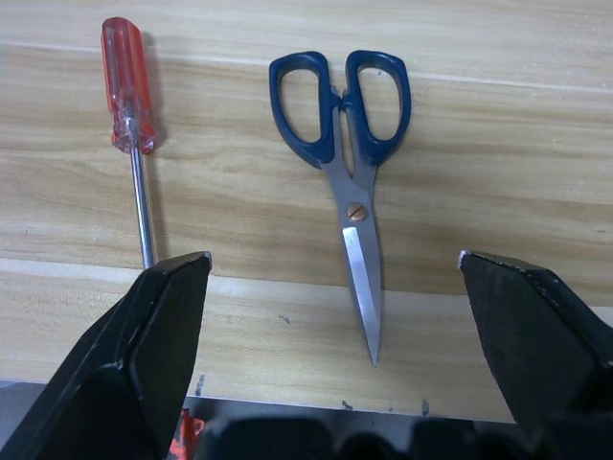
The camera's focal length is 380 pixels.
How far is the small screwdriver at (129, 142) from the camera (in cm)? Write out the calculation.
True size ≈ 1.9 cm
Endpoints: (113, 144), (153, 140)
Size in the image = √((153 − 113)² + (144 − 140)²) = 40 px
Depth = focal length × true size ÷ size in the image = 380 × 1.9 ÷ 40 = 18.1 cm
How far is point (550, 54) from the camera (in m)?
0.233
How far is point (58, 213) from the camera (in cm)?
18.5
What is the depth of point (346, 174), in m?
0.189
